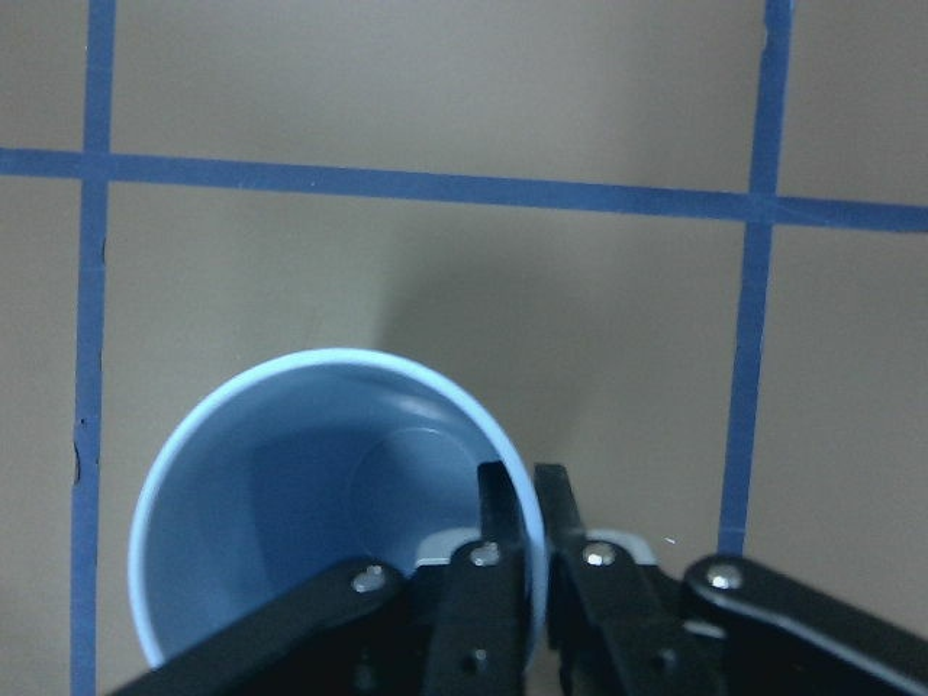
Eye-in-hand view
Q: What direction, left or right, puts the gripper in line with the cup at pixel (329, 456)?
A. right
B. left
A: B
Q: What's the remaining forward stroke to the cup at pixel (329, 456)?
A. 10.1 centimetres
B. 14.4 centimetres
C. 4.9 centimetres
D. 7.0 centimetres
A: C
